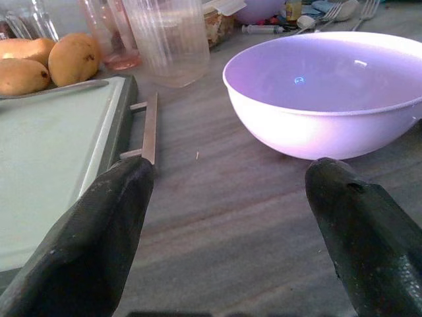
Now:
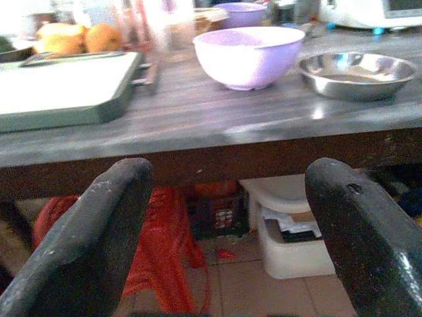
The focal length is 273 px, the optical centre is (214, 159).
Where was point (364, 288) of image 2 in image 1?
on the gripper
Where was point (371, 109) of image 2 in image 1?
out of view
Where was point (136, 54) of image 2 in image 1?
[123, 82]
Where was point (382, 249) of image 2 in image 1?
on the gripper
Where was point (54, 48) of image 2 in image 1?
[2, 85]
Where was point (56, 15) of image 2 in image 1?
[9, 25]
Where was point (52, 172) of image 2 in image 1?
out of view
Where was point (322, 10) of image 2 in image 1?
out of view
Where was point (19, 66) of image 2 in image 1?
out of view
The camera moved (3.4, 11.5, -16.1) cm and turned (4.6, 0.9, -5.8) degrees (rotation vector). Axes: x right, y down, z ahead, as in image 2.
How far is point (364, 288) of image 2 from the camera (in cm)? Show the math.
Same point in image 1: it moves with the camera, so can't triangulate
Depth ≈ 6.8 cm
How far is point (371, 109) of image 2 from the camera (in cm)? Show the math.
Same point in image 1: out of view, so can't triangulate
Depth ≈ 29.0 cm
